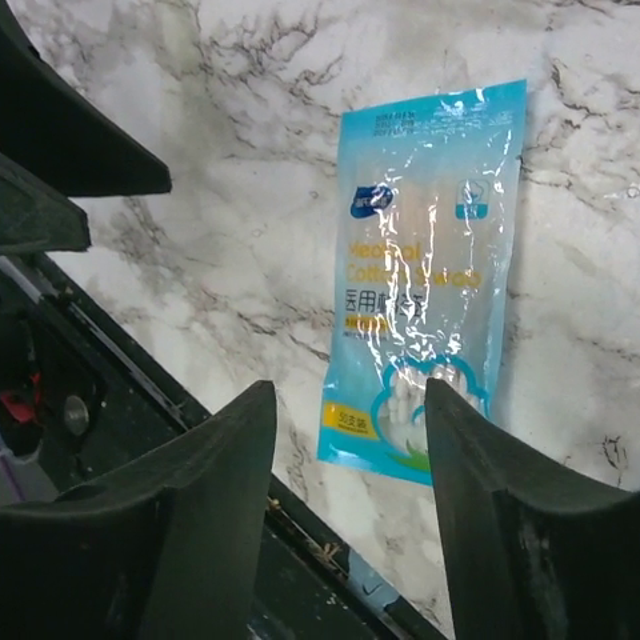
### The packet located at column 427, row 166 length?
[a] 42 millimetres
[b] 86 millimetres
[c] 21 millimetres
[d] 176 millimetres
d

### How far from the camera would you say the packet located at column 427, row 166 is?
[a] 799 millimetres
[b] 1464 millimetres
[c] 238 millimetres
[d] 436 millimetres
c

